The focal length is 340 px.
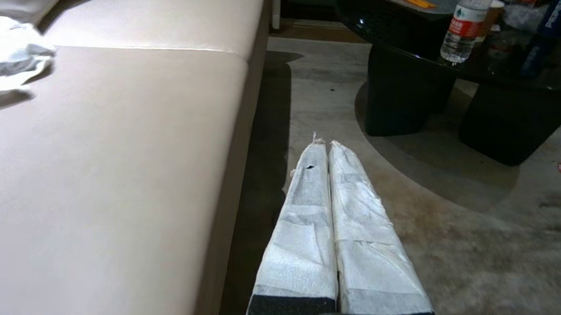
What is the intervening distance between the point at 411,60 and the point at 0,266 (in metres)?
0.816

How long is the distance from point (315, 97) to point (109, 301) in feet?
4.086

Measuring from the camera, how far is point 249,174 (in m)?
1.076

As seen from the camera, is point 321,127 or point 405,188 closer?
point 405,188

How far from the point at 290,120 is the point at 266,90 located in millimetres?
241

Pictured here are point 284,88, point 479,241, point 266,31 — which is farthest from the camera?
point 284,88

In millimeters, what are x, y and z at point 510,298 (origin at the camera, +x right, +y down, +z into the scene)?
(556, 342, 779)

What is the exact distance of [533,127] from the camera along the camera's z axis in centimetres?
104.3

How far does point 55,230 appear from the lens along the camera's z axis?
37.1 centimetres

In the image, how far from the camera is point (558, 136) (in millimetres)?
1319

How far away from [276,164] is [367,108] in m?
0.382

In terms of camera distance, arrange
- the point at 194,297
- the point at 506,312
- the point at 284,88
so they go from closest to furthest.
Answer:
the point at 194,297 → the point at 506,312 → the point at 284,88

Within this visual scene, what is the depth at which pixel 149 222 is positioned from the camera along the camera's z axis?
0.389 metres

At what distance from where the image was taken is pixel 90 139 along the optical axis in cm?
49.4

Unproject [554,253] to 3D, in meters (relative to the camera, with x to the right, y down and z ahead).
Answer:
(0.751, 0.264, 0.883)

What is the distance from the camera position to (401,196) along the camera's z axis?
1029mm

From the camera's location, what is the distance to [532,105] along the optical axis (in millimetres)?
1011

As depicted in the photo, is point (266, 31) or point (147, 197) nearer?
point (147, 197)

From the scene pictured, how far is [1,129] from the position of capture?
0.498m

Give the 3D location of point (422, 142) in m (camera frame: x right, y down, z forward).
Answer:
(0.527, -0.056, 1.245)

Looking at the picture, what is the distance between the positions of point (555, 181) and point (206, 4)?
1.269m

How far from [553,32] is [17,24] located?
51.89 inches

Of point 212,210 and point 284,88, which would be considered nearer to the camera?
point 212,210
